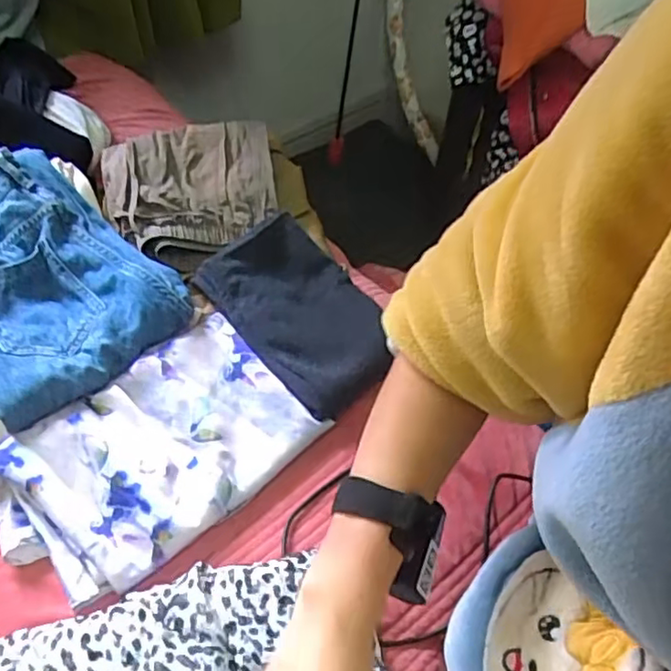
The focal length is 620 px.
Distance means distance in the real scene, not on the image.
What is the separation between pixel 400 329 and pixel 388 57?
1.413 m

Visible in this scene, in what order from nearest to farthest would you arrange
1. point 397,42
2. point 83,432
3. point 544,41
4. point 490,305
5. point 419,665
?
point 490,305
point 419,665
point 83,432
point 544,41
point 397,42

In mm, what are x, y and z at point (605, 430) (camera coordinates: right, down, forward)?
(101, 38, 250)

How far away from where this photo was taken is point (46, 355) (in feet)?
2.096

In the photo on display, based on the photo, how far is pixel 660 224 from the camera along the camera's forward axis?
229 mm

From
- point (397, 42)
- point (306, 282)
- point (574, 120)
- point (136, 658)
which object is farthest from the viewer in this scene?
point (397, 42)

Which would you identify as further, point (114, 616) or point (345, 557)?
point (114, 616)

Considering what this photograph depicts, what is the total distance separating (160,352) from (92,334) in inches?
3.05

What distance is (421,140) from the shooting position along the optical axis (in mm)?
1745

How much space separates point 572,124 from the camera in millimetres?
260

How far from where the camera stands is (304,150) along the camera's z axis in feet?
5.634

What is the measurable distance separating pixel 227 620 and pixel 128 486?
177mm

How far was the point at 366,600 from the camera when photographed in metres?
0.353

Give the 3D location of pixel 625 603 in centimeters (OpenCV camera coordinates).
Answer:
(12.3, 11.6, 27.0)

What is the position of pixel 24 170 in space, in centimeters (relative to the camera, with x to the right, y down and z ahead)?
(-37.2, -19.3, 74.1)

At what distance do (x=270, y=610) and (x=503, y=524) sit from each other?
0.262m

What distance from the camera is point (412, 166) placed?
4.736 ft

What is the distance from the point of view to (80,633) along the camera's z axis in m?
0.481

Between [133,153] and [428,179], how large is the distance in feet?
2.420

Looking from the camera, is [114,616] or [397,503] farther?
[114,616]

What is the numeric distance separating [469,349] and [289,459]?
321mm

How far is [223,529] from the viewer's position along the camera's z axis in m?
0.592

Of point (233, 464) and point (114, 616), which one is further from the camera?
point (233, 464)
